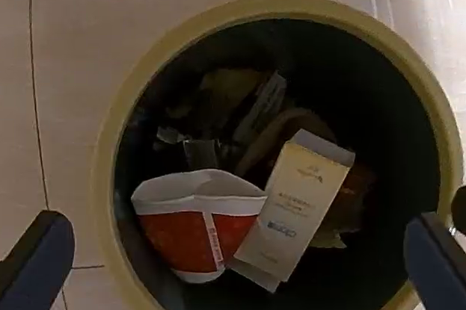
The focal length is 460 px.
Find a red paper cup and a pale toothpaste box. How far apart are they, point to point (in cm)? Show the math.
Red paper cup: at (198, 230), depth ~ 34.7 cm
Pale toothpaste box: at (292, 211), depth ~ 35.8 cm
Offset in the image plane ~ 7.5 cm
Depth offset = 35.8 - 34.7 = 1.1 cm
Total distance = sqrt(offset in the image plane**2 + depth offset**2) = sqrt(7.5**2 + 1.1**2) = 7.6 cm
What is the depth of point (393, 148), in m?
0.344
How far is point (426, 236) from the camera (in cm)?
10.0
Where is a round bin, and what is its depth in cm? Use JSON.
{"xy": [450, 133], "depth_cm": 27.2}
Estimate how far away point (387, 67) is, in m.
0.294
